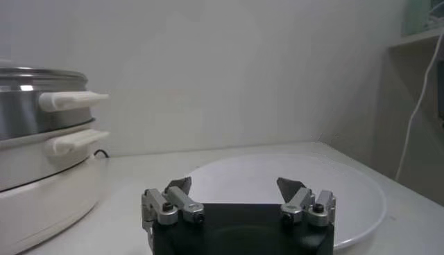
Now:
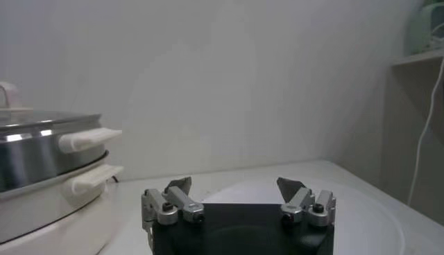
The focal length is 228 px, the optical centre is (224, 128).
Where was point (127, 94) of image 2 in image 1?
[118, 68]
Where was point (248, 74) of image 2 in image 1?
[242, 50]
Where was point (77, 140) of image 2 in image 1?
[58, 97]
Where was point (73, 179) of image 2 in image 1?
[55, 139]
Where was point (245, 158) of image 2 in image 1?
[238, 136]
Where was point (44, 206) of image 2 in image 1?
[23, 163]
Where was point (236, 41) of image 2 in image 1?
[231, 16]
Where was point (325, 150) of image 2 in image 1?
[318, 131]
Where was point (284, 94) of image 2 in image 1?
[279, 73]
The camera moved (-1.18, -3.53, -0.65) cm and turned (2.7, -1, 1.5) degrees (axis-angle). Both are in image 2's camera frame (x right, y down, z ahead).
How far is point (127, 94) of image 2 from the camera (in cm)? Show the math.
Same point in image 1: (118, 68)
Lens distortion: small
Without the rotation = (118, 68) rotated by (-2.7, 1, -1.5) degrees = (123, 82)
Shift in y = 82 − 94 = -12 px
Pixels from centre = 82 − 128 = -46 px
Depth = (focal length × move down − pixels from centre × move ahead) / shift = (228 × (-3.53) − (-46) × (-0.65)) / (-12) = (-804.84 − 29.9) / (-12) = -834.74 / (-12) = 69.6 cm
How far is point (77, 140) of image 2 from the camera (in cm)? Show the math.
Same point in image 1: (58, 97)
Lens distortion: small
Without the rotation = (58, 97) rotated by (-2.7, 1, -1.5) degrees = (64, 112)
Shift in y = 112 − 140 = -28 px
Pixels from centre = 112 − 128 = -16 px
Depth = (focal length × move down − pixels from centre × move ahead) / shift = (228 × (-3.53) − (-16) × (-0.65)) / (-28) = (-804.84 − 10.4) / (-28) = -815.24 / (-28) = 29.1 cm
